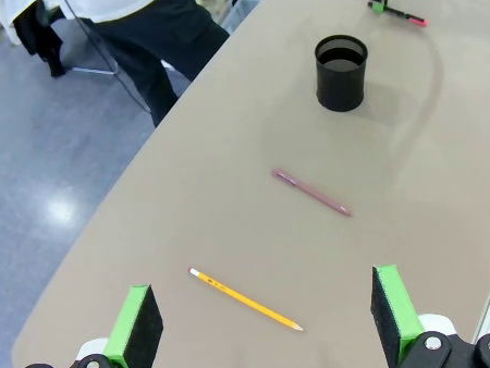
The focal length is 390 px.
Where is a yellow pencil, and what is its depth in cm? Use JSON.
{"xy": [199, 276], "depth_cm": 54.5}
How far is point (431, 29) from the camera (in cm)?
71.9
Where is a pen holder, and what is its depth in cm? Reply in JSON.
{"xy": [340, 53], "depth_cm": 62.2}
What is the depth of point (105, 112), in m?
2.06
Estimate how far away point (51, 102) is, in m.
2.17
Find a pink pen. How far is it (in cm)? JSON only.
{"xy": [280, 173], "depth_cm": 60.8}
